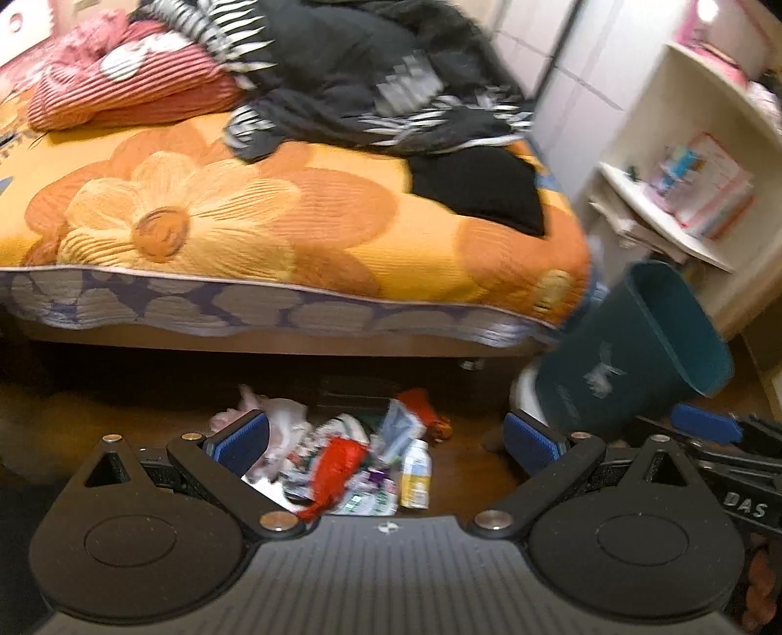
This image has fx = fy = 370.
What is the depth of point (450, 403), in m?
0.766
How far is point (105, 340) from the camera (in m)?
0.453
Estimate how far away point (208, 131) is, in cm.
47.4
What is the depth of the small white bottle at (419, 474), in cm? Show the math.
Physical size ≈ 5.7 cm
Opposite edges: (399, 473), (431, 476)
Size in pixels = √((431 - 399)² + (476 - 473)²) = 32 px
Depth = focal length × physical size / size in pixels = 370 × 5.7 / 32 = 65.9 cm
